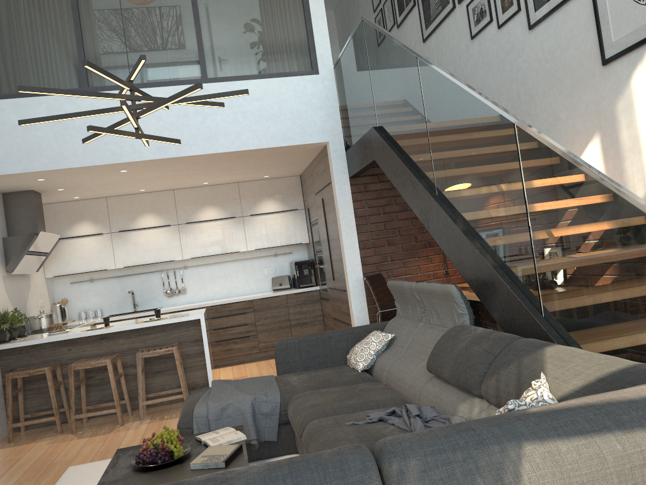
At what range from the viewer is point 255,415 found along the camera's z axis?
352 centimetres

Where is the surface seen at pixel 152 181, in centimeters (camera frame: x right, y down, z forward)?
(-203, -72, 664)

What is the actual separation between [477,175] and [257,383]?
80.4 inches

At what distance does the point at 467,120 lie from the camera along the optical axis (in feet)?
10.3

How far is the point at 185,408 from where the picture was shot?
3.66 meters

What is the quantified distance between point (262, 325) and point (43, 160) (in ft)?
11.0

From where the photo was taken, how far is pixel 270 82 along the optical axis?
5.67 meters

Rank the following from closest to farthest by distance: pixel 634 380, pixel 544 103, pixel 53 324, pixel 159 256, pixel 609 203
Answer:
pixel 634 380 → pixel 609 203 → pixel 544 103 → pixel 53 324 → pixel 159 256

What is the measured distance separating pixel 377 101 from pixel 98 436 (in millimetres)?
3666

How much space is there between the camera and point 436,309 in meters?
3.53

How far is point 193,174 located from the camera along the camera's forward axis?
6566 millimetres

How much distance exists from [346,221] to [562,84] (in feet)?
7.95

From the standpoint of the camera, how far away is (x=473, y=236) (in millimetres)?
3257

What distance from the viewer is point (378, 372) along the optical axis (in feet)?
12.7

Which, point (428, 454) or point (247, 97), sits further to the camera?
point (247, 97)

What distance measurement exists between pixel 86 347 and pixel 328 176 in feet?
9.77

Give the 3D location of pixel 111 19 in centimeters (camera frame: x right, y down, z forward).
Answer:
(-206, -217, 546)

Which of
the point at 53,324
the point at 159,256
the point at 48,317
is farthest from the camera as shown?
the point at 159,256

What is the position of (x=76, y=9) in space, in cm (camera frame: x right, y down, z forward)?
(-237, -224, 538)

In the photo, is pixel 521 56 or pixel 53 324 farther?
pixel 53 324

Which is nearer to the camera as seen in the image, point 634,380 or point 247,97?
point 634,380

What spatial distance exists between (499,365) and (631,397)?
2.93 ft

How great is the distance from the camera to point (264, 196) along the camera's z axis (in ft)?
25.2
